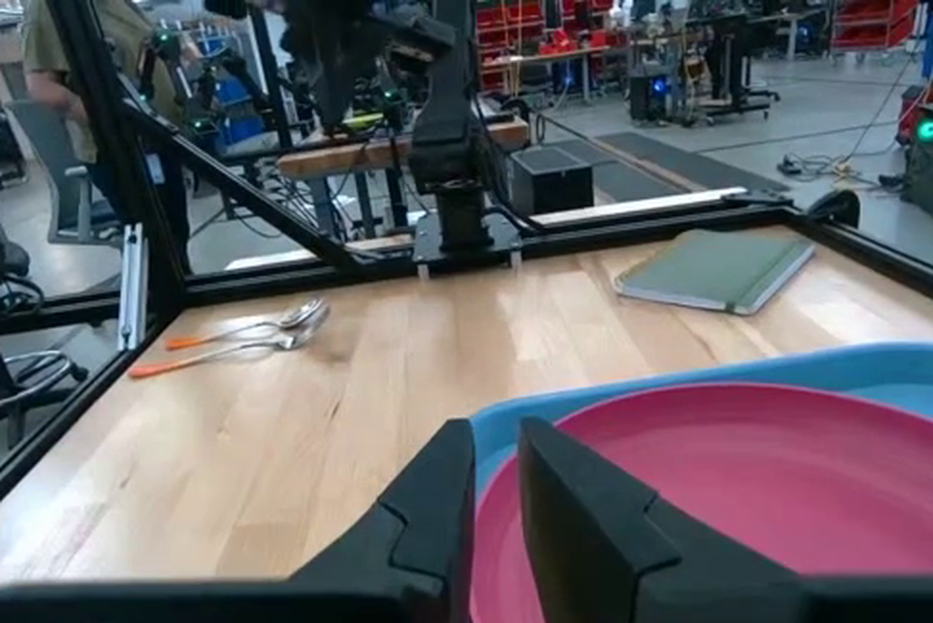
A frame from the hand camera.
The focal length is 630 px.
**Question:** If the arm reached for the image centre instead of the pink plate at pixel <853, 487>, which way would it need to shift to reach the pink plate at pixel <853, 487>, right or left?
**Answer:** Right

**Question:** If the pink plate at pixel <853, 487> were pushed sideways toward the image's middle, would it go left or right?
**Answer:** Left

